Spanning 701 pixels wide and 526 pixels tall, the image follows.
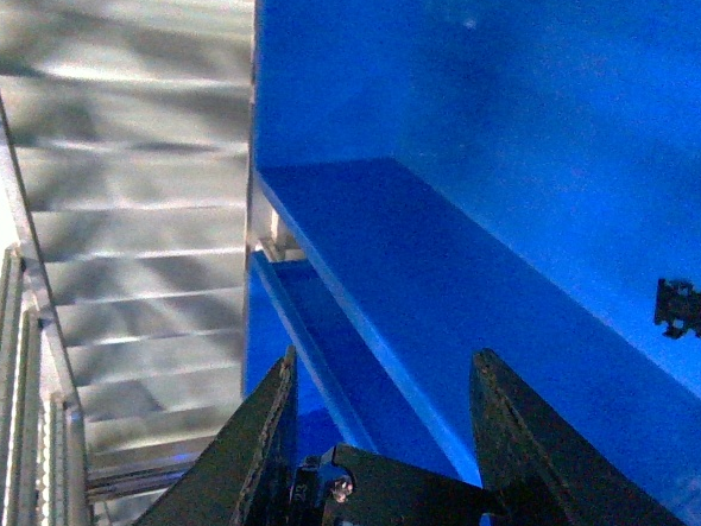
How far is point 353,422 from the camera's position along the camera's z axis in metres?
0.39

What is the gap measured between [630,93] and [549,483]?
325 millimetres

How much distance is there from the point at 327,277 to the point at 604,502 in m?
0.31

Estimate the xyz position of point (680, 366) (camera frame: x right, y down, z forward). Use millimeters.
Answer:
(210, 66, 302)

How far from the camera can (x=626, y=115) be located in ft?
1.04

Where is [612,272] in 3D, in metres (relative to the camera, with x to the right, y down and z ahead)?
(0.186, 0.007, 0.336)

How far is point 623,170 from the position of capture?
32.2cm

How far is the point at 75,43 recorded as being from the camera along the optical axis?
2.696ft

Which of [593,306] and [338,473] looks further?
[593,306]

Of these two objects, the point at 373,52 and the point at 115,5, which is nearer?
the point at 373,52

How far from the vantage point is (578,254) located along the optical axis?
1.189ft

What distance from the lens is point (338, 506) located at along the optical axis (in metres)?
0.07

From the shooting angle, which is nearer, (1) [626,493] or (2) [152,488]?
(1) [626,493]

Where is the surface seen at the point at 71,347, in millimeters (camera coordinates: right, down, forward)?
(-701, 212, 1170)

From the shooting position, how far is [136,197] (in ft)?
3.37

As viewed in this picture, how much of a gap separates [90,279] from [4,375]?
0.42m

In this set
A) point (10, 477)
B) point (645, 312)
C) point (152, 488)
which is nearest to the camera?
point (645, 312)

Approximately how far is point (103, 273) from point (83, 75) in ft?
1.49

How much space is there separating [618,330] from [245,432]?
339mm

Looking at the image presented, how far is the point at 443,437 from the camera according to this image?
252mm

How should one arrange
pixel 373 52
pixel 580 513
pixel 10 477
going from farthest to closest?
pixel 10 477 → pixel 373 52 → pixel 580 513

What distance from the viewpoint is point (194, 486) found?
6.5 centimetres

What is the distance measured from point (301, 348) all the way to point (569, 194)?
267mm
